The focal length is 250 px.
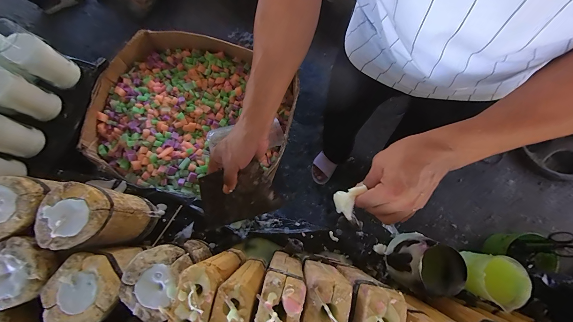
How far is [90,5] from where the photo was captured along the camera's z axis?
1.400 meters

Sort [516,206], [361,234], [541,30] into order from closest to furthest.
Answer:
[541,30]
[361,234]
[516,206]

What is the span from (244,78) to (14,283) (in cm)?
55.5

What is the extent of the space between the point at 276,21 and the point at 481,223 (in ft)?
4.309

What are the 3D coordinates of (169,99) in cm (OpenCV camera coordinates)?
(-29.0, -15.3, 62.8)

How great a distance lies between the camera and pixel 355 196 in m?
0.357

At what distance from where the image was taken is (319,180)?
1.247 meters

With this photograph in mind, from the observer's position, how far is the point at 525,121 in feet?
0.912

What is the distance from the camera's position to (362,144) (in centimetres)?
127.9

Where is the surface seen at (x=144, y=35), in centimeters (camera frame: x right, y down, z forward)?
(-35.6, -31.4, 63.3)

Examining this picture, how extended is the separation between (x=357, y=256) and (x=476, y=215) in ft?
3.430

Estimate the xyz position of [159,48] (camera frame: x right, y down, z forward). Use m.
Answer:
(-0.343, -0.302, 0.679)

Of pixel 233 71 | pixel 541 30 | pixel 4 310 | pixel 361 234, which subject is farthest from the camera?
pixel 233 71

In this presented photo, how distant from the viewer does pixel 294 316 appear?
272mm

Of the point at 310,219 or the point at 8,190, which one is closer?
the point at 8,190

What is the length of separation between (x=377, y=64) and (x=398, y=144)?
248mm

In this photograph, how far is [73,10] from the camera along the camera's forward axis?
1425mm

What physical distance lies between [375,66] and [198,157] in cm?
43.5

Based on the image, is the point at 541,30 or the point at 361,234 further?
the point at 361,234

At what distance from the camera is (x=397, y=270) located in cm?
43.5

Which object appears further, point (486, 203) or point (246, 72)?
point (486, 203)

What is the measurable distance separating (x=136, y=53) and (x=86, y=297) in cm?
56.8

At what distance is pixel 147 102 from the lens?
613 millimetres
